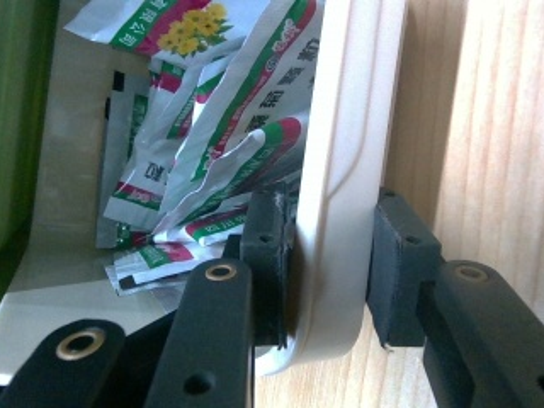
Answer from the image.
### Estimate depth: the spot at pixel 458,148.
Around 11.7 cm.

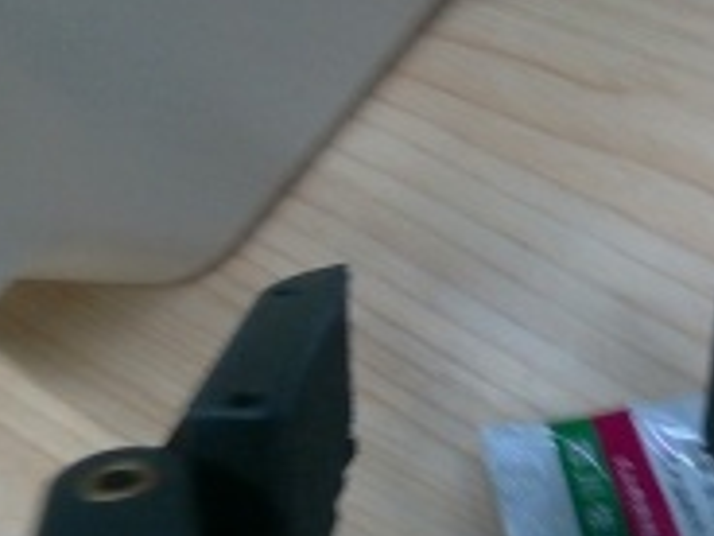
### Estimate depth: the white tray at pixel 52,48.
Around 11.1 cm.

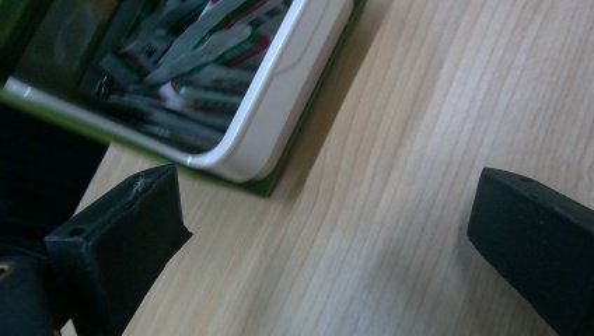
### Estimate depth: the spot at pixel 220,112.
Around 13.6 cm.

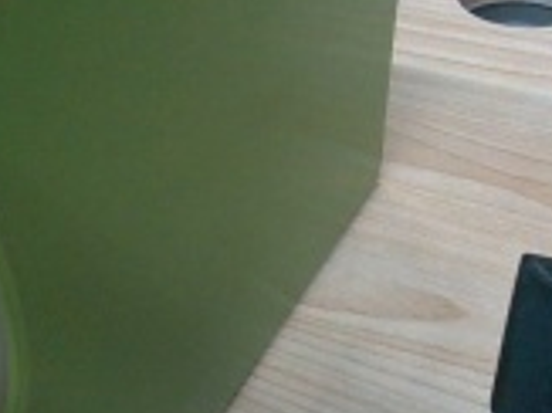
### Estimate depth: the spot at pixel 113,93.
Around 9.8 cm.

